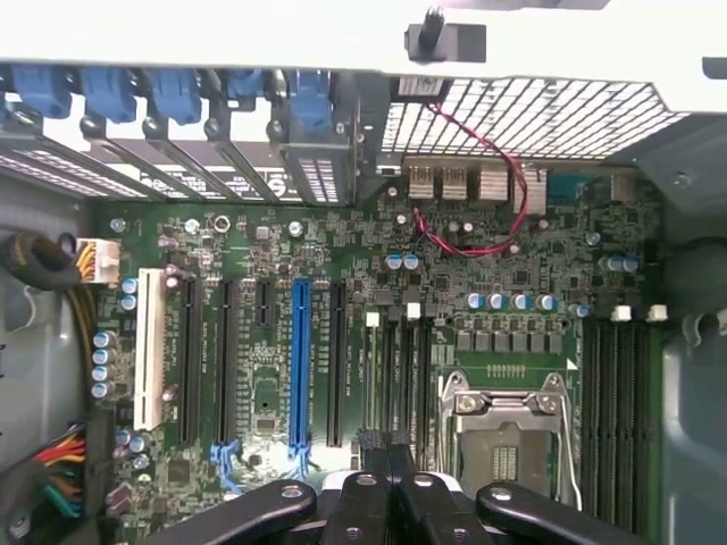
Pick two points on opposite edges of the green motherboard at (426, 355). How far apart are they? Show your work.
Real size ≈ 27.8 cm
Edge pixels: (164, 360), (655, 352)
Apparent size = √((655 - 164)² + (360 - 352)²) = 491 px
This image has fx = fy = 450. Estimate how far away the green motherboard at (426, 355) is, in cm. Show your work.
Depth = focal length · real size / apparent size = 450 · 27.8 / 491 = 25.5 cm
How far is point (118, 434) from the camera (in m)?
0.24
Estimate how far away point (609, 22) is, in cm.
10.6
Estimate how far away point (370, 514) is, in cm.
8.3
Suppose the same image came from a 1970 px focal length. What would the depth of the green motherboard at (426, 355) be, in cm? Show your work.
Depth = focal length · real size / apparent size = 1970 · 27.8 / 491 = 111.5 cm
